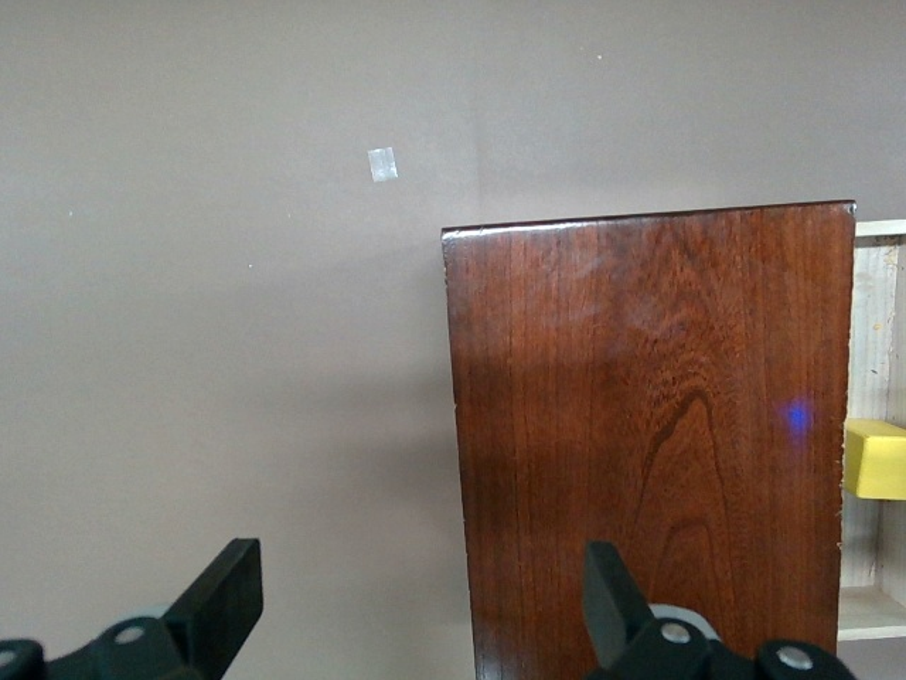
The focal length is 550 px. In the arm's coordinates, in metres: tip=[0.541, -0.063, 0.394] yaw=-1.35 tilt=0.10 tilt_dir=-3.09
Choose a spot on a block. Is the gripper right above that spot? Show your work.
Block: pixel (874, 458)
Spot straight below the gripper: (454, 333)
Gap right in the picture ≈ 0.313 m
Gap up in the picture ≈ -0.069 m
Picture right, in the arm's axes = (cos(yaw), sin(yaw)) = (cos(-1.35), sin(-1.35)) = (0.219, -0.976)
Picture up, in the arm's axes = (-sin(yaw), cos(yaw)) = (0.976, 0.219)
Move = gap right × picture right + gap up × picture up = 0.313 × (0.219, -0.976) + (-0.069) × (0.976, 0.219) = (0.001, -0.321) m
New position = tip + move = (0.541, -0.063) + (0.001, -0.321) = (0.542, -0.384) m
Distance to move = √(0.001² + (-0.321)²) = 0.321 m
Lined up (within 0.02 m)? 0.321 ≥ 0.02, so no
